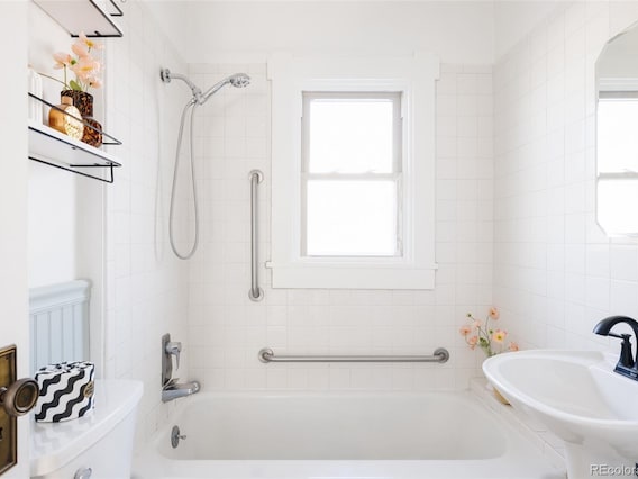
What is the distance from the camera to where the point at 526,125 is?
199 centimetres

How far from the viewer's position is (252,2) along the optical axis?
223 centimetres

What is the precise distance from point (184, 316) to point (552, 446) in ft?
5.65

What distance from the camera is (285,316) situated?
226 centimetres

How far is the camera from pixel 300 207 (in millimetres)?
2328

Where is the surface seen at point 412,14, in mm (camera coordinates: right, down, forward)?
(511, -1231, 2285)

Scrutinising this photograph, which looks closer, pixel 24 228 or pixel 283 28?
pixel 24 228

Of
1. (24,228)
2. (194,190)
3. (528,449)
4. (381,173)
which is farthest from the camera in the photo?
(381,173)

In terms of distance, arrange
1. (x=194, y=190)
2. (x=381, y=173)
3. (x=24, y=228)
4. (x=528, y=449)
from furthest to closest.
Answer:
(x=381, y=173) → (x=194, y=190) → (x=528, y=449) → (x=24, y=228)

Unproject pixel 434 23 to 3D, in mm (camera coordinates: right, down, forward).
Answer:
(628, -1184, 2294)

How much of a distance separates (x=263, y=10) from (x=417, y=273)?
166 cm

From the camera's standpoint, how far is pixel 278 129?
2237 mm

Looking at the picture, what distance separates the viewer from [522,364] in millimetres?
1372

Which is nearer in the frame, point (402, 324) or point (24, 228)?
point (24, 228)

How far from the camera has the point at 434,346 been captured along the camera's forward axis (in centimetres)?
228

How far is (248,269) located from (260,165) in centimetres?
57

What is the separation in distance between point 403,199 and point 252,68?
1104 millimetres

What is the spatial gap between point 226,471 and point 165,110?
1.54 metres

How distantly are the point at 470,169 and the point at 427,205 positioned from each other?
312 millimetres

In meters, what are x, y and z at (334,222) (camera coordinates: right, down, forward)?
(0.09, -0.10, 2.40)

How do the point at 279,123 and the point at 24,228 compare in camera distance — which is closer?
the point at 24,228

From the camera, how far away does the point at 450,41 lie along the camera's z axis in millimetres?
2301

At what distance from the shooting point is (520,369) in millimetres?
1365
